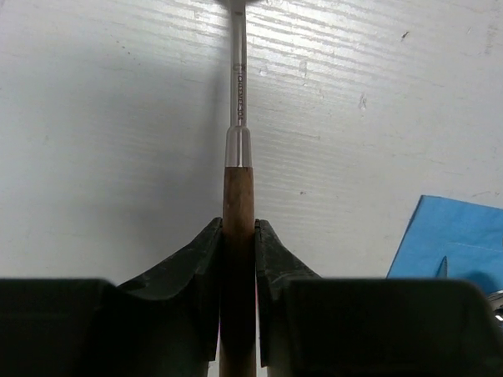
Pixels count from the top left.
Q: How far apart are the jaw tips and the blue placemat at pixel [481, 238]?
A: ~14.4 centimetres
